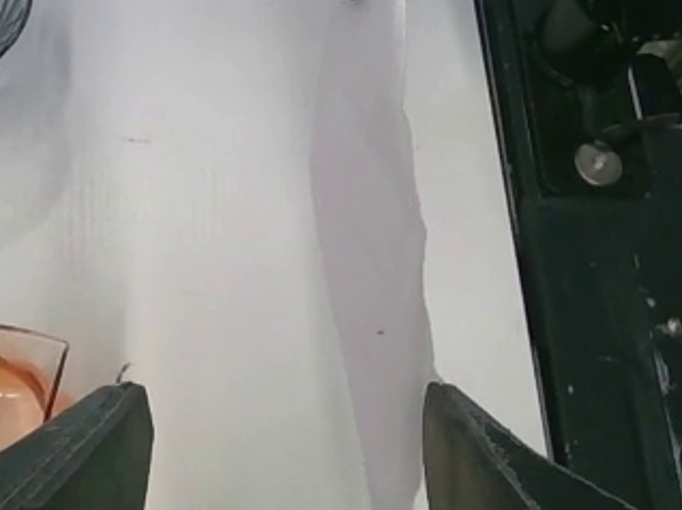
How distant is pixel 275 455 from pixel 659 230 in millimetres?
264

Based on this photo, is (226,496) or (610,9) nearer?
(226,496)

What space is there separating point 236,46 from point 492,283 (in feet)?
0.667

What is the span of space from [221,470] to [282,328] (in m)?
0.079

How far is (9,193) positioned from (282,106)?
0.159m

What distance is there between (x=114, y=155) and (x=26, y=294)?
3.58 inches

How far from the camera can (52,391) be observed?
293mm

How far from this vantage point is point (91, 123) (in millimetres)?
462

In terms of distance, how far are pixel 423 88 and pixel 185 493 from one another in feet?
0.901

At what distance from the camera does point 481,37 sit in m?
0.544

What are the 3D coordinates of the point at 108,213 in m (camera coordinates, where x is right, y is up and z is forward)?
(-0.124, 0.022, 0.443)

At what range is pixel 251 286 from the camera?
0.442m

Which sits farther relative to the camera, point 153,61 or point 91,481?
point 153,61

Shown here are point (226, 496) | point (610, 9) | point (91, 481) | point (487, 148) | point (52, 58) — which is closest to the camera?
point (91, 481)

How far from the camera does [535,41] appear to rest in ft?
1.741

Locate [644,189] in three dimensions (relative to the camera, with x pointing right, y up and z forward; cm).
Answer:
(18.1, 3.9, 51.0)

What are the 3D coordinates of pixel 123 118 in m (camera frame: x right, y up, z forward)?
(-0.121, 0.075, 0.466)

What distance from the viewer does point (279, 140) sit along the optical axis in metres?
0.480

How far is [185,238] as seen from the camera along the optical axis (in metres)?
0.445

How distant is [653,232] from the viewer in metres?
0.501

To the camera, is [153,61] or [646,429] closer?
[646,429]

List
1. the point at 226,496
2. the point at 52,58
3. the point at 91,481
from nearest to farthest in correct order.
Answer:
the point at 91,481, the point at 226,496, the point at 52,58

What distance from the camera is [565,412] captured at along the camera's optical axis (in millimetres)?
447
